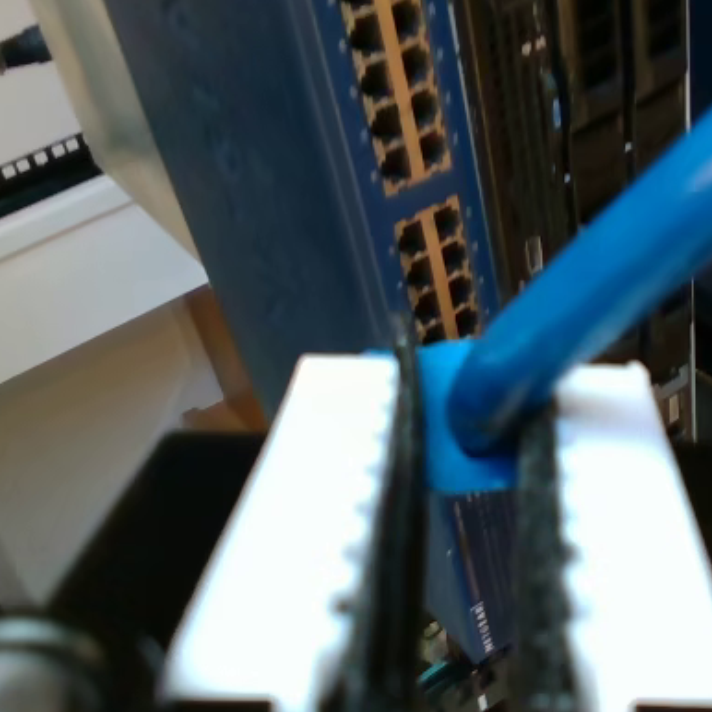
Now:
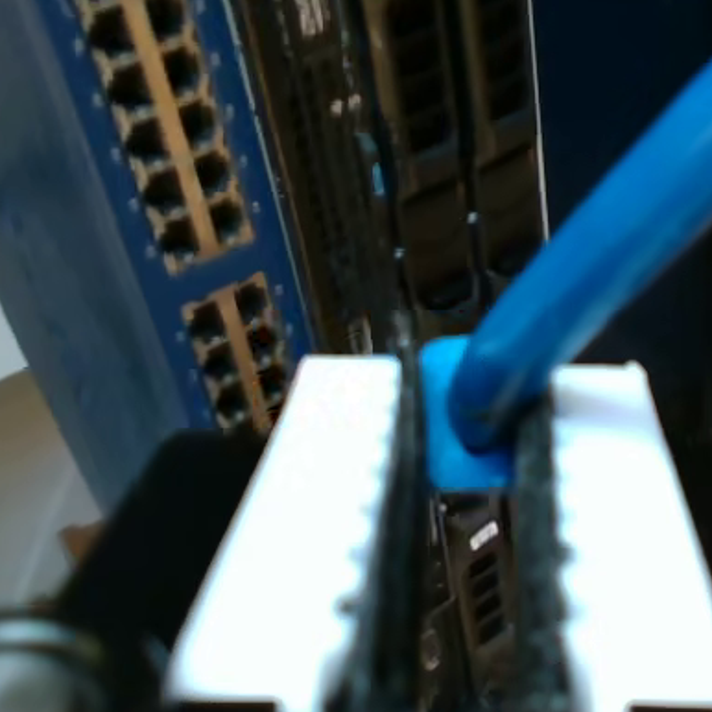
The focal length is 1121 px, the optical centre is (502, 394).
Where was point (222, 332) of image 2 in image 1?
[423, 248]
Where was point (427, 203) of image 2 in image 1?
[593, 134]
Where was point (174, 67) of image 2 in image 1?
[399, 16]
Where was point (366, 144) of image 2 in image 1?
[548, 82]
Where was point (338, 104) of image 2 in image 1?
[527, 46]
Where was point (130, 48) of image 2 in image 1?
[368, 1]
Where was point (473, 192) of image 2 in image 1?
[630, 124]
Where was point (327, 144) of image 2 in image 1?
[517, 82]
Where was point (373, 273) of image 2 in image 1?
[546, 197]
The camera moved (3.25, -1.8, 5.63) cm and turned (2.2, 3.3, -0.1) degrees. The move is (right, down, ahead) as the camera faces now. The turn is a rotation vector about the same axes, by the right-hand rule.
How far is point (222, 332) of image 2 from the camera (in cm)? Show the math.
Match in image 1: (423, 248)
Lens distortion: small
With the camera's turn undone = (423, 248) rotated by (-2.2, -3.3, 0.1) degrees = (358, 291)
Parallax in x = 358 - 222 = 136 px
Pixels from centre = 358 - 502 = -144 px
Depth = (focal length * move right - pixels from centre * move ahead) / parallax = (1121 * 3.25 - (-144) * 5.63) / 136 = (3643.25 - (-810.72)) / 136 = 4453.97 / 136 = 32.7 cm
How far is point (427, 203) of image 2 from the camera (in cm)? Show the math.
Match in image 1: (593, 134)
Lens distortion: small
With the camera's turn undone = (593, 134) rotated by (-2.2, -3.3, 0.1) degrees = (528, 180)
Parallax in x = 528 - 427 = 101 px
Pixels from centre = 528 - 502 = 26 px
Depth = (focal length * move right - pixels from centre * move ahead) / parallax = (1121 * 3.25 - 26 * 5.63) / 101 = (3643.25 - 146.38) / 101 = 3496.87 / 101 = 34.6 cm
